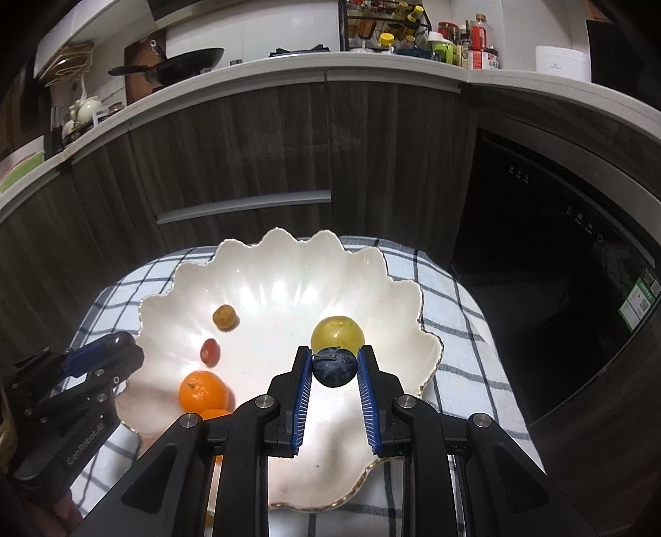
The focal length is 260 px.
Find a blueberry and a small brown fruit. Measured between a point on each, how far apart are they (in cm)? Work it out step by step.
Blueberry: pixel (334, 367), depth ≈ 11.4 cm
Small brown fruit: pixel (225, 317), depth ≈ 25.6 cm
Difference across the image ≈ 11.7 cm
Depth difference = 25.6 - 11.4 = 14.2 cm
Straight-line distance = √(difference across the image² + depth difference²) = √(11.7² + 14.2²) = 18.4 cm
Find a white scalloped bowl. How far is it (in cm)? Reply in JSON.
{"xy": [288, 264], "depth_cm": 29.4}
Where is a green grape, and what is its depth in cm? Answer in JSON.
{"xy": [337, 332], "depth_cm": 20.6}
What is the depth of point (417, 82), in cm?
46.7
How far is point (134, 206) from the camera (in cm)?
63.5
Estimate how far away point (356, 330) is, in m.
0.21
